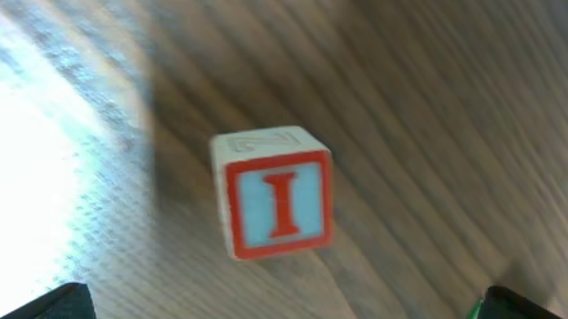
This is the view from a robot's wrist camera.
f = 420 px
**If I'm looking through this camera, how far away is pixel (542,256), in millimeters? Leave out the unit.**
192

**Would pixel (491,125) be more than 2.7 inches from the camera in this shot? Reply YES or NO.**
YES

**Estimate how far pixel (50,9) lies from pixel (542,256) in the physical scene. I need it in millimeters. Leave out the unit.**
218

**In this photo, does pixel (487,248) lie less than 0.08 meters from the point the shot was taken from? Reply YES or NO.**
NO

